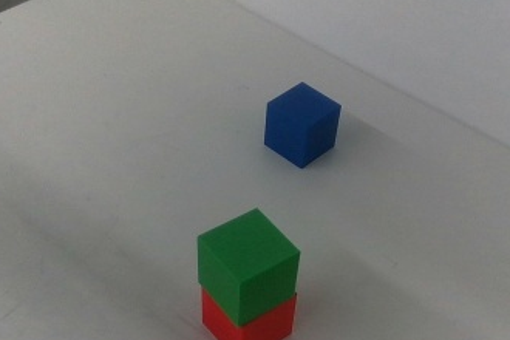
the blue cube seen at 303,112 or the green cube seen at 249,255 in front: the green cube
